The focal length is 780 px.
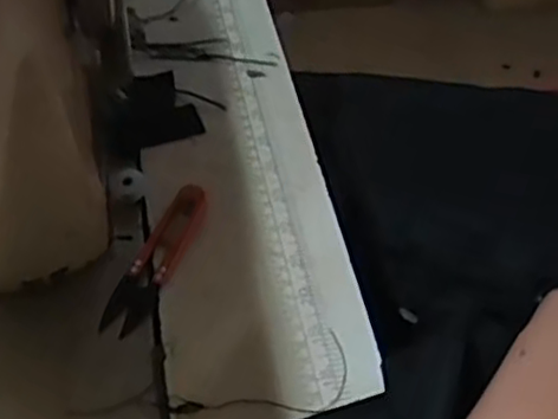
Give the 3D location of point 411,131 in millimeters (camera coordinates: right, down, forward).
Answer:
(147, -85, 865)

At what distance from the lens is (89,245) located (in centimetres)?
42.5

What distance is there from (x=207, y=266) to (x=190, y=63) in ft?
0.58

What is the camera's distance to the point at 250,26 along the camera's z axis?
22.63 inches

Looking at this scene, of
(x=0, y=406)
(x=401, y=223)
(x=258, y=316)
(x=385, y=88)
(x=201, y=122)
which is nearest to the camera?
(x=0, y=406)

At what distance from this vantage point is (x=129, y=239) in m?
0.45

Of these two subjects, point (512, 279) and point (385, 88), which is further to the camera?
point (385, 88)

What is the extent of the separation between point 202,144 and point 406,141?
0.41m

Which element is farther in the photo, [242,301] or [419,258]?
[419,258]

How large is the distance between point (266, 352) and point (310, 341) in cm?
2.4

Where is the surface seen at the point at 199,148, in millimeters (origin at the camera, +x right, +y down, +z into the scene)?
(-51, -39, 501)

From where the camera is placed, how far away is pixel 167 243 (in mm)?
444

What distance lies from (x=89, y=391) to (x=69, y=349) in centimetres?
3.0

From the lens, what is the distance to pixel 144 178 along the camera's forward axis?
0.47 meters

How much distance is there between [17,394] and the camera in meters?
0.38

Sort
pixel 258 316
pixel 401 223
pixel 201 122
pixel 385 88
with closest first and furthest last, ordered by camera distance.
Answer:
1. pixel 258 316
2. pixel 201 122
3. pixel 401 223
4. pixel 385 88

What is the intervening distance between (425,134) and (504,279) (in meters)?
0.33

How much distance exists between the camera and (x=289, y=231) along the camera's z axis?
1.487 feet

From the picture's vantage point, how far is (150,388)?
0.38 metres

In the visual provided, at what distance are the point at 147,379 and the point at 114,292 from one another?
0.06 metres

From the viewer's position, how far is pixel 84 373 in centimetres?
39.2

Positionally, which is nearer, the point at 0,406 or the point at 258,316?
the point at 0,406

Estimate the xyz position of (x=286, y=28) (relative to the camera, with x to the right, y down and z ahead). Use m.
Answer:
(0.015, -0.350, 1.517)
